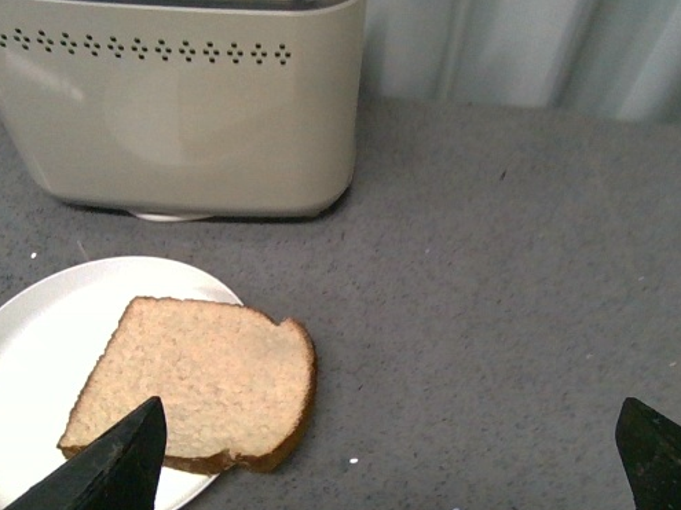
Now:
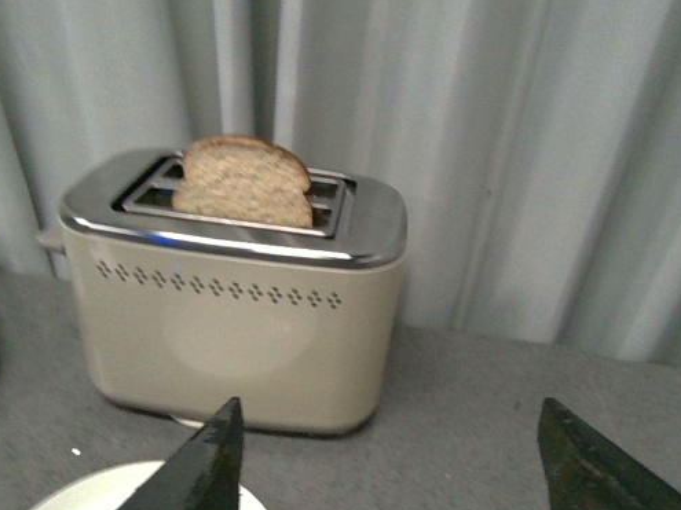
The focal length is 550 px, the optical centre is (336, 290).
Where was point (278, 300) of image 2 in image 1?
[216, 59]
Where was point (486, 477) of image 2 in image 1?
[467, 249]
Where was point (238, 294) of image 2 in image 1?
[167, 56]
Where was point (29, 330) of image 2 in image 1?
out of view
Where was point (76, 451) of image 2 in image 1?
[33, 255]
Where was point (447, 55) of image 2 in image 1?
out of view
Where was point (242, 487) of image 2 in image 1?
[210, 275]
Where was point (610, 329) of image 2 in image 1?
[612, 85]
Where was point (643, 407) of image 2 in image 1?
[639, 168]
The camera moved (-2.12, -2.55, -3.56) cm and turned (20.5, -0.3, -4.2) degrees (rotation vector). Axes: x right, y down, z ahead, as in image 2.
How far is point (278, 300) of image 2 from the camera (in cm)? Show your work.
Same point in image 1: (216, 59)
Lens distortion: small
Corrected for the turn = (216, 59) rotated by (-20.5, 0.3, 4.2) degrees = (237, 261)
Disparity in x = 237 - 278 = -41 px
Pixels from centre = 237 - 336 = -99 px
Depth = (focal length * move right - pixels from centre * move ahead) / disparity = (550 * (-2.12) - (-99) * (-3.56)) / (-41) = (-1166 - 352.44) / (-41) = -1518.44 / (-41) = 37.0 cm
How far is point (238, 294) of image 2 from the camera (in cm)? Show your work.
Same point in image 1: (167, 56)
Lens distortion: small
Corrected for the turn = (167, 56) rotated by (-20.5, 0.3, 4.2) degrees = (193, 255)
Disparity in x = 193 - 238 = -45 px
Pixels from centre = 193 - 336 = -143 px
Depth = (focal length * move right - pixels from centre * move ahead) / disparity = (550 * (-2.12) - (-143) * (-3.56)) / (-45) = (-1166 - 509.08) / (-45) = -1675.08 / (-45) = 37.2 cm
